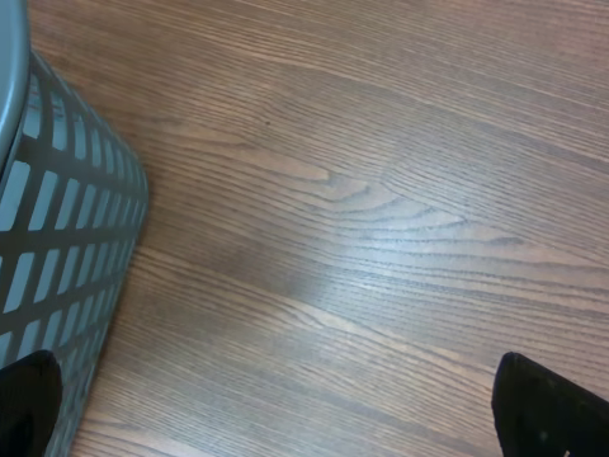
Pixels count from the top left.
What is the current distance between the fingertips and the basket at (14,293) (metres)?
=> I estimate 0.141 m.
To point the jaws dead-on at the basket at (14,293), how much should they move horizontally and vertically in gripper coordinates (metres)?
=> Shift 0.113 m to the left and 0.032 m down.
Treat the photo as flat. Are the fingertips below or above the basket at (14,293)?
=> In the photo, the fingertips are below the basket at (14,293).
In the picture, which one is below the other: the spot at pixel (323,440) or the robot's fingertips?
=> In the picture, the spot at pixel (323,440) is below the robot's fingertips.
